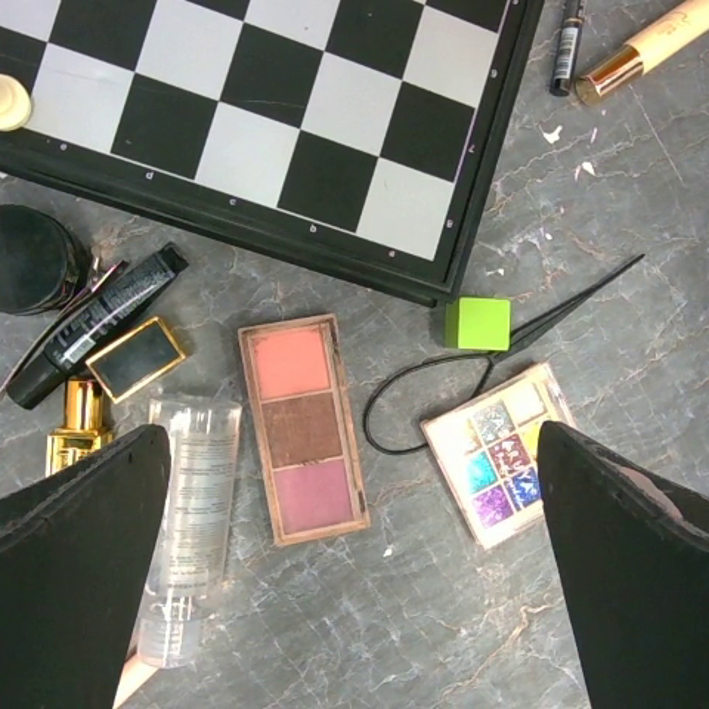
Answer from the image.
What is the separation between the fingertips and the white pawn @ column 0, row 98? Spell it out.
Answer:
Twenty centimetres
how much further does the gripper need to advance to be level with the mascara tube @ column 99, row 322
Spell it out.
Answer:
Eleven centimetres
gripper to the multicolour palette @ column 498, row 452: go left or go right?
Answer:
Right
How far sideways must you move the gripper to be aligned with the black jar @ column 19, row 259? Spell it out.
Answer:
Left fourteen centimetres
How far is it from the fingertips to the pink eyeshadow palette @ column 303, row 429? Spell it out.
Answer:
Sixteen centimetres
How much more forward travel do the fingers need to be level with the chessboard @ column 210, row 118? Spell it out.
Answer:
Seventeen centimetres
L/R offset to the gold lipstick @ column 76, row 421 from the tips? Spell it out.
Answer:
Left twelve centimetres
